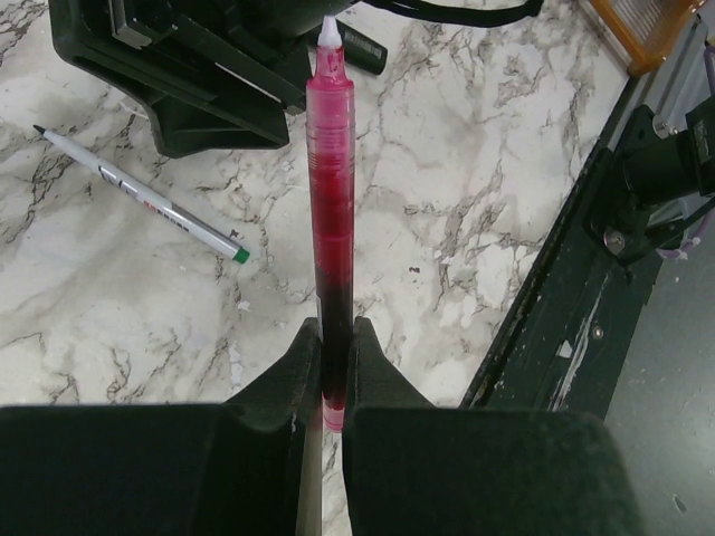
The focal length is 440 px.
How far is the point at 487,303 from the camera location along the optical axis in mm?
365

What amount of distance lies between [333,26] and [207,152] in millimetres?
228

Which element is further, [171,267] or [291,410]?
[171,267]

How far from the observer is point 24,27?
0.248m

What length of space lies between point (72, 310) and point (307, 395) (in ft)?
0.697

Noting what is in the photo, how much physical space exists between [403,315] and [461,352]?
2.36 inches

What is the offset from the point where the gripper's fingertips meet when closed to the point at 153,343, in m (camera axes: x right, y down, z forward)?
(-0.114, 0.022, 0.103)

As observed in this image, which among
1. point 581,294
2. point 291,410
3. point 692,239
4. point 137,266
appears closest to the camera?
point 291,410

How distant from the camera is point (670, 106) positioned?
0.536 metres

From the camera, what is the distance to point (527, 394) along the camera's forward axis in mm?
368

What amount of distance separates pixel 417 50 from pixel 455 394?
0.288 meters

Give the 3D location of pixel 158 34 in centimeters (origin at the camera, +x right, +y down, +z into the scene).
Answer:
(-5.9, -6.9, 12.6)

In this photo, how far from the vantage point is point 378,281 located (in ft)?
1.059

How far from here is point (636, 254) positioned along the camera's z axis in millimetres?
448

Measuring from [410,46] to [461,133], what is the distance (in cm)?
8.6

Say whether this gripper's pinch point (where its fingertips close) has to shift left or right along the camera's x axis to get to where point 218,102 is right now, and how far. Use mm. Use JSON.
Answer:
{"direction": "left", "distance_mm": 49}

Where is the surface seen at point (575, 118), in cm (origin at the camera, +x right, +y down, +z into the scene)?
(22.5, -16.2, 45.4)

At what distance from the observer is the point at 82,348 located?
0.237m

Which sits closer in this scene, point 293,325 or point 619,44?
point 293,325

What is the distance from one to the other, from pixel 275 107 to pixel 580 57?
0.423 m

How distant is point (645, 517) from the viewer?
16.08 inches

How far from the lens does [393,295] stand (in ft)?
1.073

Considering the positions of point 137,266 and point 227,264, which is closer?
point 137,266

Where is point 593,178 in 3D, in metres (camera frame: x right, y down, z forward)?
(0.240, -0.098, 0.448)

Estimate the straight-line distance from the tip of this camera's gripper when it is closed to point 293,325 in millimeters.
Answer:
147

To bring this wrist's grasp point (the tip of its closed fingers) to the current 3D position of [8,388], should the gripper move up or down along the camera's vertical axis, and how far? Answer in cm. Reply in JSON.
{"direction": "down", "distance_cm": 4.0}

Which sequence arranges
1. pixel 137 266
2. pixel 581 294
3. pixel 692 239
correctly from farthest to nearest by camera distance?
pixel 692 239 → pixel 581 294 → pixel 137 266
